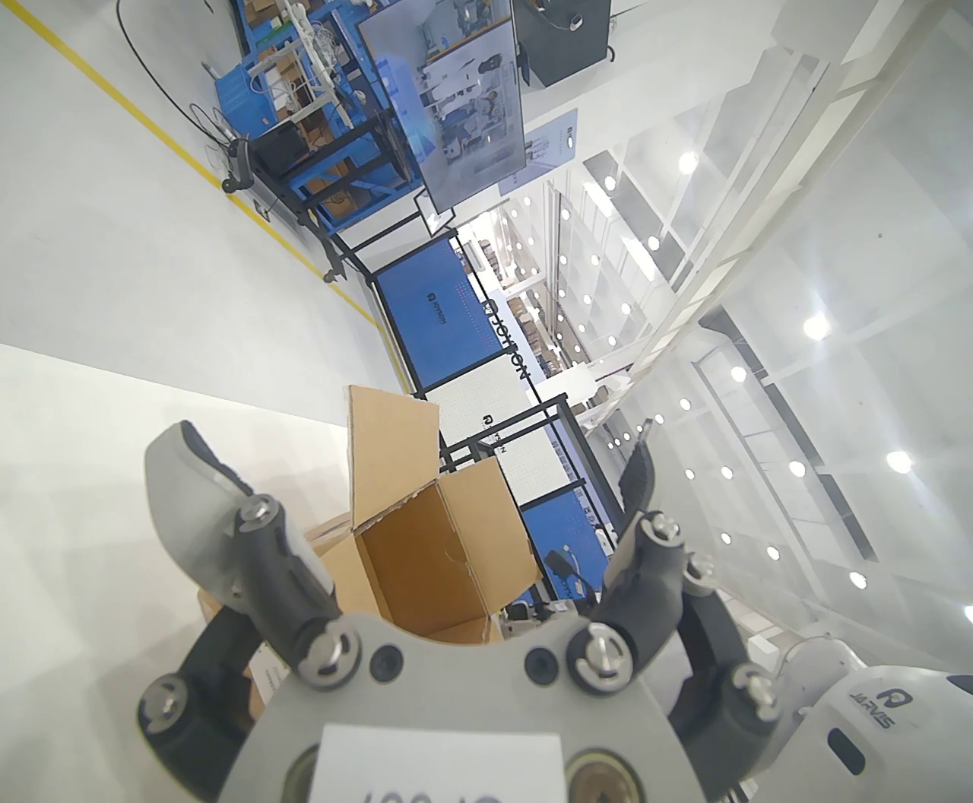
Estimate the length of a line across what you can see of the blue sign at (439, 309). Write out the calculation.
Real size ≈ 85.8 cm
Edge pixels: (397, 330), (474, 293)
Size in pixels = √((474 − 397)² + (330 − 293)²) = 85 px
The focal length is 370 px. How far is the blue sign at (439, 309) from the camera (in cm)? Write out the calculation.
Depth = focal length × real size ÷ size in pixels = 370 × 85.8 ÷ 85 = 373.5 cm
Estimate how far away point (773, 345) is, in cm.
447.0
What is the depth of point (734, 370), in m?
5.106
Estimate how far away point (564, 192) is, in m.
5.036
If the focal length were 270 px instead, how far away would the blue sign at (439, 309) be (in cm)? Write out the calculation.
Depth = focal length × real size ÷ size in pixels = 270 × 85.8 ÷ 85 = 272.5 cm
